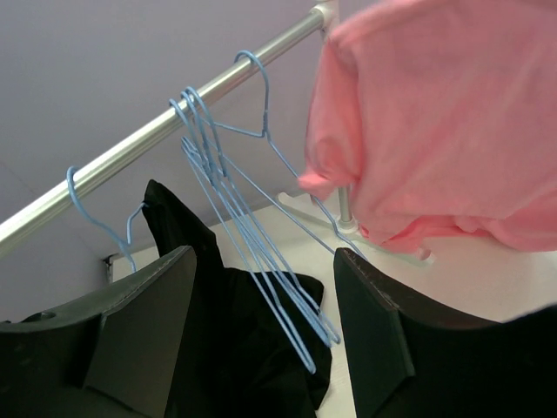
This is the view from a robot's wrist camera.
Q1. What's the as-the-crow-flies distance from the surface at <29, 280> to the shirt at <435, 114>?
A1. 64.0 centimetres

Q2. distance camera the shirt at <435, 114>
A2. 34.5 centimetres

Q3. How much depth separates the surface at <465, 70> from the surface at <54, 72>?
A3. 22.0 centimetres

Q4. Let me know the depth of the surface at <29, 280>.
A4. 55.1 centimetres

